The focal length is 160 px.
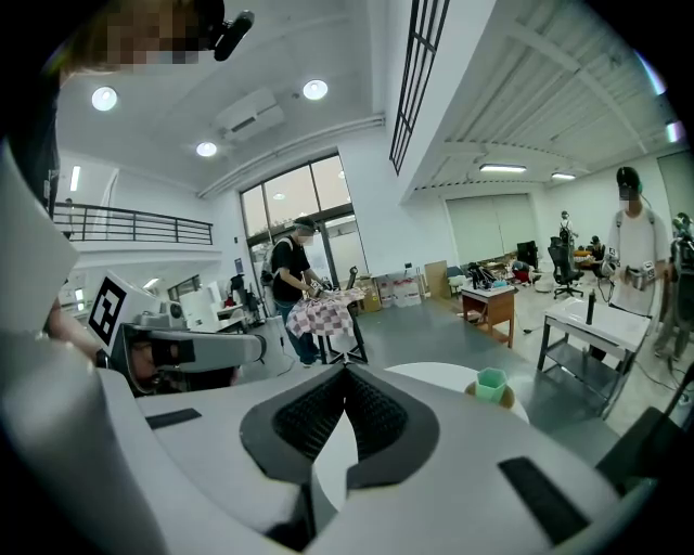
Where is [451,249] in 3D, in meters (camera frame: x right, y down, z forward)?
(2.734, -0.878, 3.802)

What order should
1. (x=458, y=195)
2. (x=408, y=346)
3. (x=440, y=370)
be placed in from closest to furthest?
(x=440, y=370), (x=408, y=346), (x=458, y=195)

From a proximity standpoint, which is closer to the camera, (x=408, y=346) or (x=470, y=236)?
(x=408, y=346)

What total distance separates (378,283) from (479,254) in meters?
2.989

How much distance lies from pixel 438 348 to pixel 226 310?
463.5cm

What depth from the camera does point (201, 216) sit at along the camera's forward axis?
3.938 m

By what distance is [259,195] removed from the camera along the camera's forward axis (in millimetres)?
4512

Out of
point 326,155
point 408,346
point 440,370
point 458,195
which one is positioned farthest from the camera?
point 326,155

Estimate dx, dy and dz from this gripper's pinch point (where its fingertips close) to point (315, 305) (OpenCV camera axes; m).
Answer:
(-0.304, 0.160, 1.461)

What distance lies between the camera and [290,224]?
440.9 cm

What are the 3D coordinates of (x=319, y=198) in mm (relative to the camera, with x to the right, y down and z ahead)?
(-786, -2413, 4322)

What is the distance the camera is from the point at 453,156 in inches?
85.11

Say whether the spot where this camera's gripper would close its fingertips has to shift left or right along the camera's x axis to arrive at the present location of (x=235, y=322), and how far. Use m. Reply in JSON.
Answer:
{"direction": "left", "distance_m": 1.358}

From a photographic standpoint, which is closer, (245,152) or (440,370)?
(440,370)

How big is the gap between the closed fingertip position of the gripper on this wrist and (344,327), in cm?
139.0

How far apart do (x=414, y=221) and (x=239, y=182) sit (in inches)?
212.85

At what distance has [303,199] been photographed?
437.9 centimetres

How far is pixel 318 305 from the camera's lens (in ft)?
5.073

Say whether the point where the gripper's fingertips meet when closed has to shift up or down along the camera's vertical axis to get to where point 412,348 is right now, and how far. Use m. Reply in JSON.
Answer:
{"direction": "down", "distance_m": 0.706}

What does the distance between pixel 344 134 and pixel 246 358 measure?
552.3cm

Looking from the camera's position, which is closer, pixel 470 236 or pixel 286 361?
pixel 286 361

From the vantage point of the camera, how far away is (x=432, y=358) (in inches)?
58.12

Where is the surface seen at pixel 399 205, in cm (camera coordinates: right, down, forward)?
(134.1, -199.0, 382.7)

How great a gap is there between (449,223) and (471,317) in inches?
109.93

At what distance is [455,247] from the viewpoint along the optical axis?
3754 mm

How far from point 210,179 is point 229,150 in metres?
1.105

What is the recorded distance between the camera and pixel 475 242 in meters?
3.686
